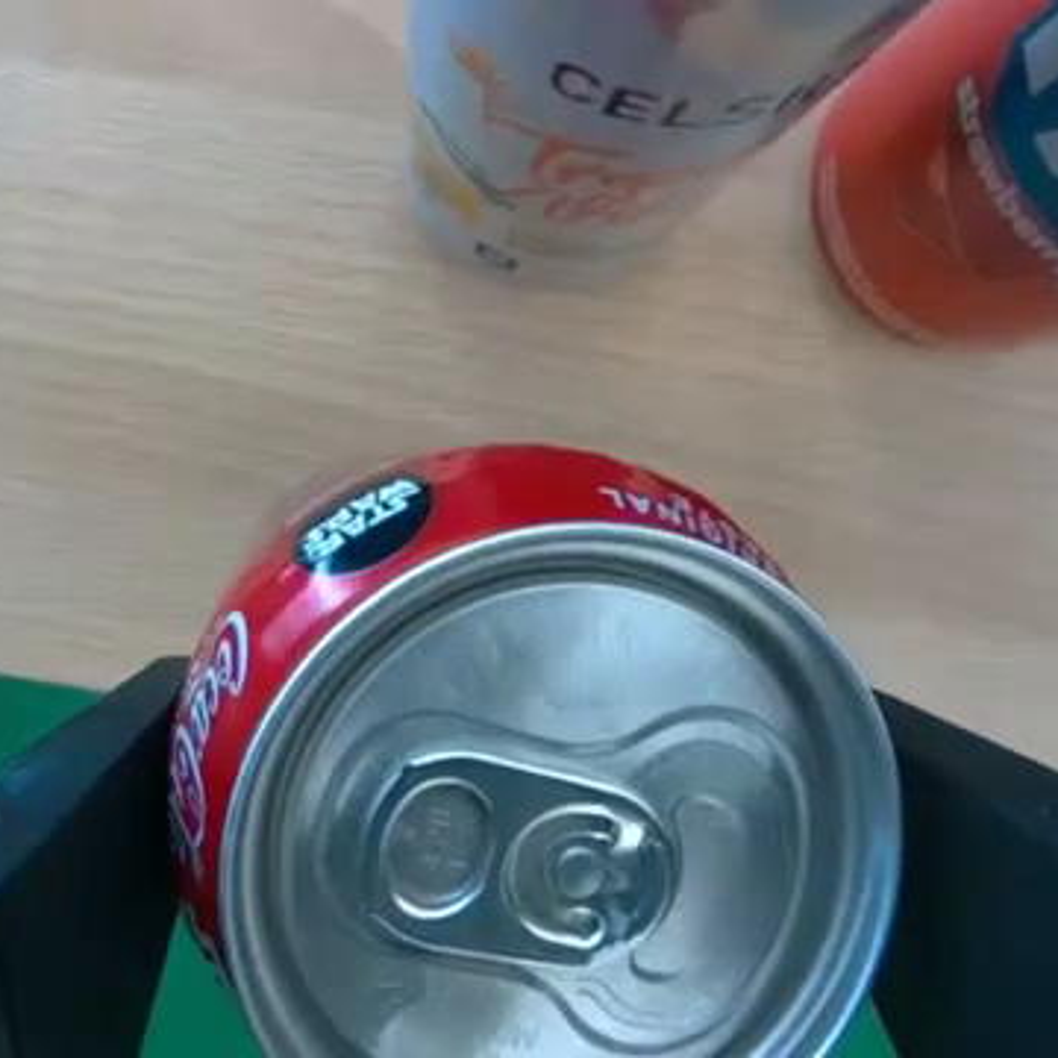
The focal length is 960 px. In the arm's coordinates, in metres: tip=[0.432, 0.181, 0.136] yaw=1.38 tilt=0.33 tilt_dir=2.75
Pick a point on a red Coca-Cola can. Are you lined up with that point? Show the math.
Red Coca-Cola can: at (536, 824)
Where the gripper would land: (499, 704)
Offset right in the picture ≈ -0.002 m
Offset up in the picture ≈ -0.002 m
Picture right, in the arm's axes = (cos(yaw), sin(yaw)) = (cos(1.38), sin(1.38)) = (0.190, 0.982)
Picture up, in the arm's axes = (-sin(yaw), cos(yaw)) = (-0.982, 0.190)
Move = offset right × picture right + offset up × picture up = -0.002 × (0.190, 0.982) + (-0.002) × (-0.982, 0.190) = (0.002, -0.002) m
Goal = tip + move = (0.432, 0.181) + (0.002, -0.002) = (0.434, 0.179) m
Length of the move = √(0.002² + (-0.002)²) = 0.003 m
Lined up (within 0.02 m)? 0.003 < 0.02, so yes
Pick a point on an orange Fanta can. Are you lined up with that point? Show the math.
Orange Fanta can: at (1050, 163)
Where the gripper would land: (499, 704)
Offset right in the picture ≈ 0.074 m
Offset up in the picture ≈ 0.067 m
Picture right, in the arm's axes = (cos(yaw), sin(yaw)) = (cos(1.38), sin(1.38)) = (0.190, 0.982)
Picture up, in the arm's axes = (-sin(yaw), cos(yaw)) = (-0.982, 0.190)
Move = offset right × picture right + offset up × picture up = 0.074 × (0.190, 0.982) + 0.067 × (-0.982, 0.190) = (-0.052, 0.085) m
Goal = tip + move = (0.432, 0.181) + (-0.052, 0.085) = (0.380, 0.266) m
Length of the move = √((-0.052)² + 0.085²) = 0.100 m
Lined up (within 0.02 m)? 0.100 ≥ 0.02, so no
